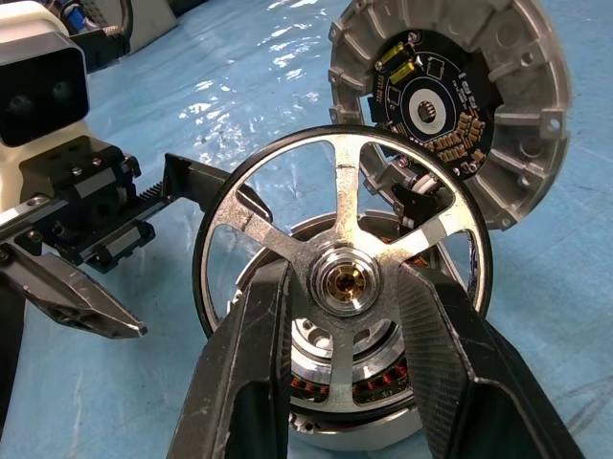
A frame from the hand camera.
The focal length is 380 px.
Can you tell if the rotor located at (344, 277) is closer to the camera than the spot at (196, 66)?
Yes
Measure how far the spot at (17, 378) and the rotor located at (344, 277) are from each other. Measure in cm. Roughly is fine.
23 centimetres
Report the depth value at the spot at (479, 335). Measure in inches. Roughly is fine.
3 inches
